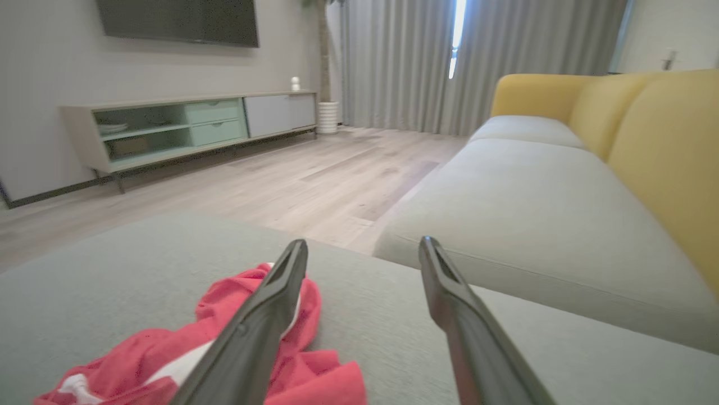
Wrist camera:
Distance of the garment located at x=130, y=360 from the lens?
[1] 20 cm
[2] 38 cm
[1]
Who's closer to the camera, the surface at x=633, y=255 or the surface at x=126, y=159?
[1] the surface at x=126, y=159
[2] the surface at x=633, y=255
[2]
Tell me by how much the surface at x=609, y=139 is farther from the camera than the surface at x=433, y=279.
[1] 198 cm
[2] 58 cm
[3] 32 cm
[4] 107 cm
[4]
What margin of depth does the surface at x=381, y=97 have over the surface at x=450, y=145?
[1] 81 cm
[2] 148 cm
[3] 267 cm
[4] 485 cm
[1]
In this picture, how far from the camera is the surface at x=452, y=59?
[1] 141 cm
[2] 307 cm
[2]
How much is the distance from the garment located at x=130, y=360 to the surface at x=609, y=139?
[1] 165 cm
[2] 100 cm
[1]
